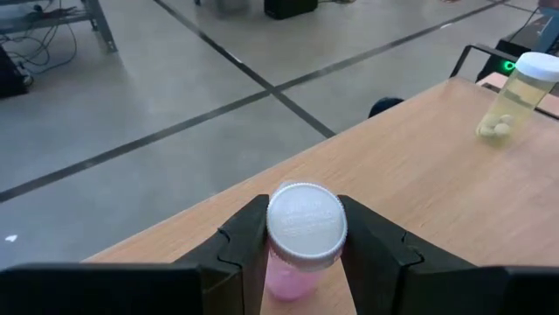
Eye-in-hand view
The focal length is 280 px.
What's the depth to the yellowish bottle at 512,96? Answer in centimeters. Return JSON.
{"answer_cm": 19.2}
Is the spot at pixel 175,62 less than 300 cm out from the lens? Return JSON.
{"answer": true}
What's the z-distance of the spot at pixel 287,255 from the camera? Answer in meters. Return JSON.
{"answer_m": 0.087}
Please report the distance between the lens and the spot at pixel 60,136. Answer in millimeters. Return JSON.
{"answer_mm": 1616}
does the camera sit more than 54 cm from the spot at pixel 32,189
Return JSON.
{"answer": true}
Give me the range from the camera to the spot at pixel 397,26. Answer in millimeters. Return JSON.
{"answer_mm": 2858}
